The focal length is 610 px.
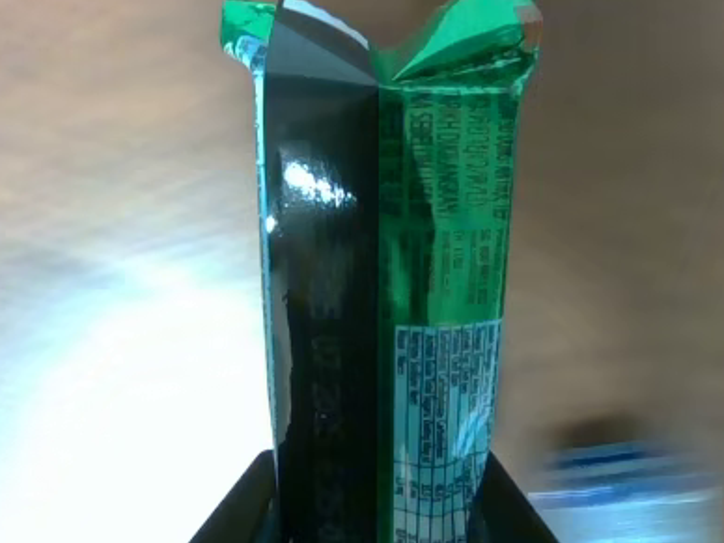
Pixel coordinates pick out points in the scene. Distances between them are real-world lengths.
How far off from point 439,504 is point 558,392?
5.11 inches

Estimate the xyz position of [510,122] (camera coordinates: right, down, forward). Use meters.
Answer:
(0.016, -0.017, 0.067)

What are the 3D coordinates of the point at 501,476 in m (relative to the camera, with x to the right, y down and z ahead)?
(0.019, 0.028, 0.082)

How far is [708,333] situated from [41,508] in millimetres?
214

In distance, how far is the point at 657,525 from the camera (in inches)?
8.03

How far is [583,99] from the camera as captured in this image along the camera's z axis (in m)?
0.177

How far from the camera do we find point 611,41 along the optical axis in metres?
0.175

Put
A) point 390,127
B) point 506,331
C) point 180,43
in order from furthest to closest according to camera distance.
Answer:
1. point 506,331
2. point 180,43
3. point 390,127

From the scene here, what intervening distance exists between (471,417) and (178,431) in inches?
5.19

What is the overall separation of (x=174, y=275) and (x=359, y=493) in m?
0.115

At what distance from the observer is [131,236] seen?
17.1 cm

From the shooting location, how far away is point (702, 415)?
0.199 meters

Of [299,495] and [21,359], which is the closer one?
[299,495]

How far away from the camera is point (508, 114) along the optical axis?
0.067 meters

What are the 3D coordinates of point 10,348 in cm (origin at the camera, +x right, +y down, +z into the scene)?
(-10.0, 2.2, 17.3)

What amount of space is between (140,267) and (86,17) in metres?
0.068

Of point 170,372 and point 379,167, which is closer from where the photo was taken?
point 379,167

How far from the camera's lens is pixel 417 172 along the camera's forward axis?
6.7 centimetres

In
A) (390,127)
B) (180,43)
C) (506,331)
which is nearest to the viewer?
(390,127)

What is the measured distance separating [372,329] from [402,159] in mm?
20

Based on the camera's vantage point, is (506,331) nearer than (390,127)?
No

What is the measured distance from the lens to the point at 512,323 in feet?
0.612

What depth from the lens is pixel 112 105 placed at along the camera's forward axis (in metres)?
0.165
